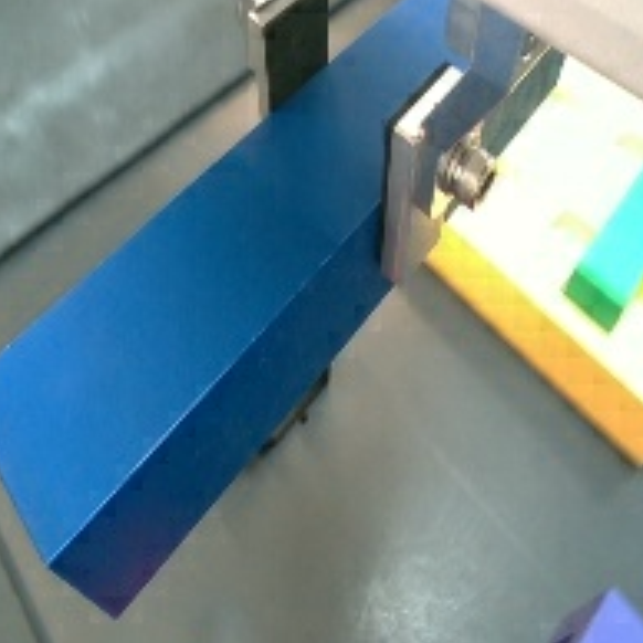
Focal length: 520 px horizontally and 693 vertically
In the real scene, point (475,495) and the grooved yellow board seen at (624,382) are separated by 12 cm, point to point.
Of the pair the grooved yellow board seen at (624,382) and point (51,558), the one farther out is the grooved yellow board seen at (624,382).
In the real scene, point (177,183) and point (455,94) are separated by 43 cm, point to point.
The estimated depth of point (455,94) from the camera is 11 cm.
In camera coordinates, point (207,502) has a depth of 12 cm.
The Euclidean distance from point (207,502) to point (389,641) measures 25 cm.
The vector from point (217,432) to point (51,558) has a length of 4 cm.
